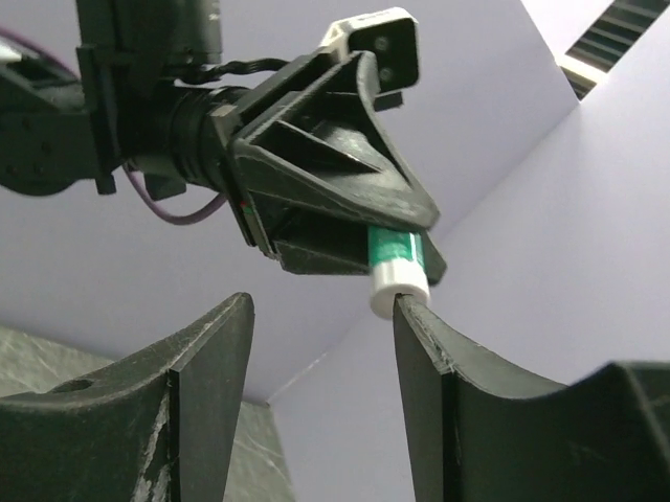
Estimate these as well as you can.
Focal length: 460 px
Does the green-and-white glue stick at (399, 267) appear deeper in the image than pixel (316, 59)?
no
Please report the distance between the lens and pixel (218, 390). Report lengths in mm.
107 mm
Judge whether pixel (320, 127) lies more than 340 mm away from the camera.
no
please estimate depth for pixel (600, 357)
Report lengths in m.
0.637 m
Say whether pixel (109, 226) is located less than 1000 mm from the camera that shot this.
yes
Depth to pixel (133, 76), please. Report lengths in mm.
242 mm
